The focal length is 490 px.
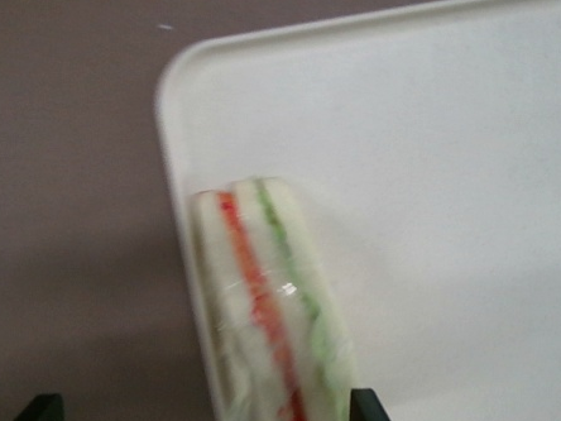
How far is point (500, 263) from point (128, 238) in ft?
0.696

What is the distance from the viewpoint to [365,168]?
27.2 cm

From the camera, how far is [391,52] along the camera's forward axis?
0.267 meters

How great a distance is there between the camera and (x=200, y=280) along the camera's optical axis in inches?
10.89

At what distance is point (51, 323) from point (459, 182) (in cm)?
24.6

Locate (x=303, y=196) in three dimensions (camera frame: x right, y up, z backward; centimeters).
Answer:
(1.3, 0.8, -27.3)

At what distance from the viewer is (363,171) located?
27.2 centimetres

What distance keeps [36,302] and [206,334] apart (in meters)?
0.100

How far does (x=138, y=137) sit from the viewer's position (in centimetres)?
26.9

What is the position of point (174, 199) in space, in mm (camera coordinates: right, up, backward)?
(-59, 6, -272)

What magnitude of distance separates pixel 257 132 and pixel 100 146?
86 mm

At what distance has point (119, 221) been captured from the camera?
0.274 m

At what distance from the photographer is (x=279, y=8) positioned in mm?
264

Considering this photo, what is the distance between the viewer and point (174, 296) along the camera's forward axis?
10.96 inches
